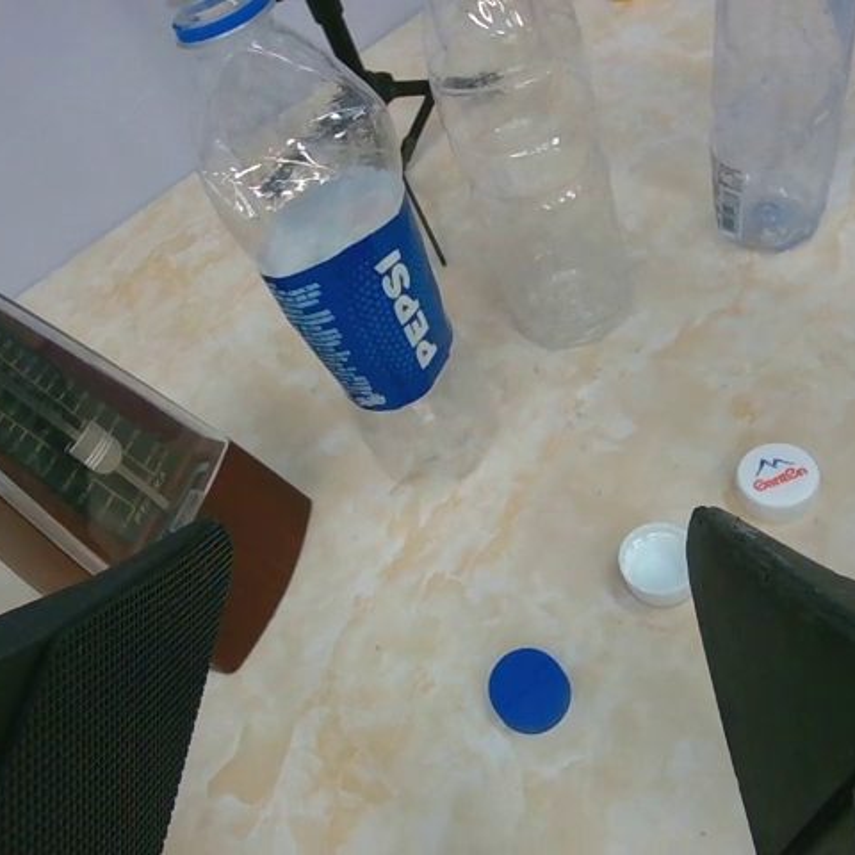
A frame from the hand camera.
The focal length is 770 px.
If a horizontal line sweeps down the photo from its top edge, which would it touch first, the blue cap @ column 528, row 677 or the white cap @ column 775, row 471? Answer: the white cap
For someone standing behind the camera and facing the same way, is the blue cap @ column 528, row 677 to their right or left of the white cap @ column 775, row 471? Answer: left
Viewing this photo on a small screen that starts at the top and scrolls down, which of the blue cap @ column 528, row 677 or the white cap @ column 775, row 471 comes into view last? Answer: the blue cap
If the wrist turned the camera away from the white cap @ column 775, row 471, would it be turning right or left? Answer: left
